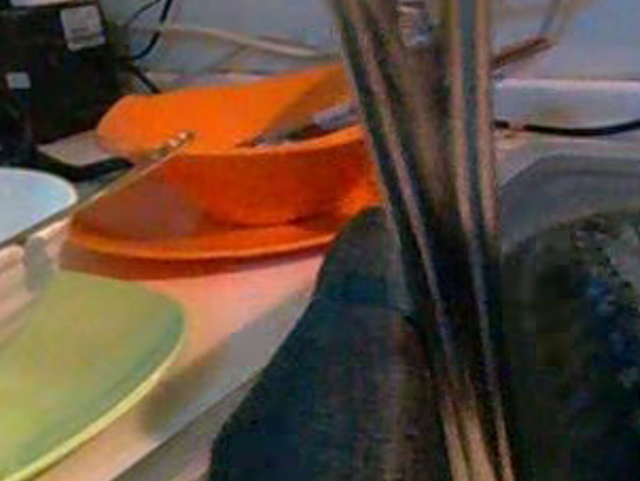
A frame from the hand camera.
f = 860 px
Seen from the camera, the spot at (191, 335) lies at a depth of 0.366 metres.
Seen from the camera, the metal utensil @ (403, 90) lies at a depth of 0.074 metres.
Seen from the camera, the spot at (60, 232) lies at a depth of 0.294 metres.
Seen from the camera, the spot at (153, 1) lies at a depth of 0.766 metres.
